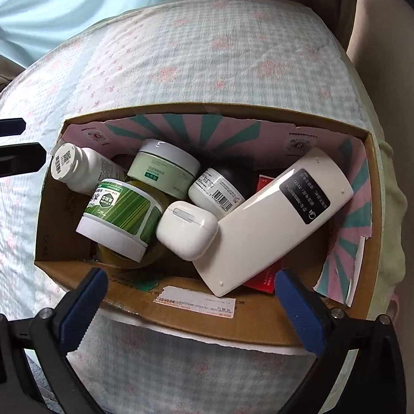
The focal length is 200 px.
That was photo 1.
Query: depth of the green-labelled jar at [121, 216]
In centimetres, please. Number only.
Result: 15.1
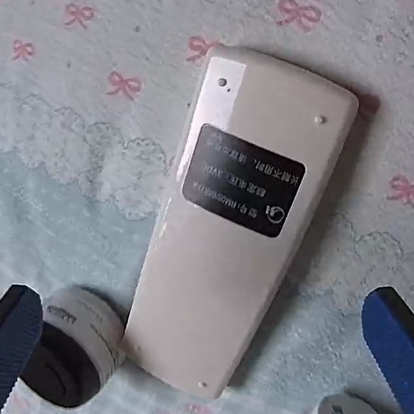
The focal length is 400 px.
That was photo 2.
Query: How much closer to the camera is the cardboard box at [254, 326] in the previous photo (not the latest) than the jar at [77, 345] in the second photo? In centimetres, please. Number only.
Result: 4.7
